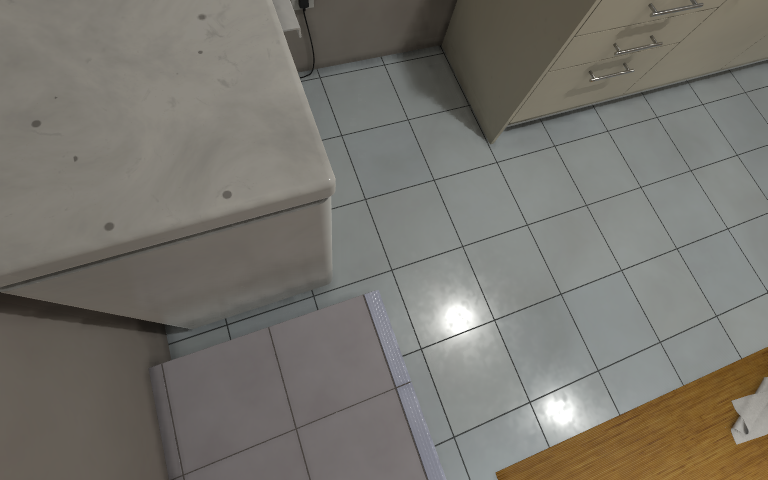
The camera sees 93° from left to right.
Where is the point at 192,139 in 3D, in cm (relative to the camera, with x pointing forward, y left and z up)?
(55.8, 29.3, 15.4)

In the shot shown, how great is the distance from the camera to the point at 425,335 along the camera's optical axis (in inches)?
53.39

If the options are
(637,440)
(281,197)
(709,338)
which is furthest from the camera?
(709,338)

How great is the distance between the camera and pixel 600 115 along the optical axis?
179.1cm

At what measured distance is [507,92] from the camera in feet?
4.711

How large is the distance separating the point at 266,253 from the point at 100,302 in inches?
12.37

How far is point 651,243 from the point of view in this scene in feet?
5.268

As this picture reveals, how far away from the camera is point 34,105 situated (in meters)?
0.542

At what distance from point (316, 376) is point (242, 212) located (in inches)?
28.41

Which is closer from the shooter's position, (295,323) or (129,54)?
(129,54)

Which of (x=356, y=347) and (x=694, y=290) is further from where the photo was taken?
(x=694, y=290)

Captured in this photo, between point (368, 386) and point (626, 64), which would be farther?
point (626, 64)

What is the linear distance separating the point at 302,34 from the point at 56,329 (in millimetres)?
1281

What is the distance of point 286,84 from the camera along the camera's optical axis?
610mm

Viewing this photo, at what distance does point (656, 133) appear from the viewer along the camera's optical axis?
5.915 feet

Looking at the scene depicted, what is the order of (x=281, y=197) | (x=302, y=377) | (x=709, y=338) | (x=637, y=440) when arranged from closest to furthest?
(x=281, y=197) → (x=302, y=377) → (x=637, y=440) → (x=709, y=338)

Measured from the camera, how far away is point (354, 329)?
3.821ft

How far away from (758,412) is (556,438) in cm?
84.1

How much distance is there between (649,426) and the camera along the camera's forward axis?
135.9 cm

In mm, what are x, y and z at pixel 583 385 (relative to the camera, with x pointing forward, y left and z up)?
(1376, -754, -550)

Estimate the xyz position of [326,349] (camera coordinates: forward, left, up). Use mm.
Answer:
(1135, 179, -341)

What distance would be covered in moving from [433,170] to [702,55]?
1247 mm

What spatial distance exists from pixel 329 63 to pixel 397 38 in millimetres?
329
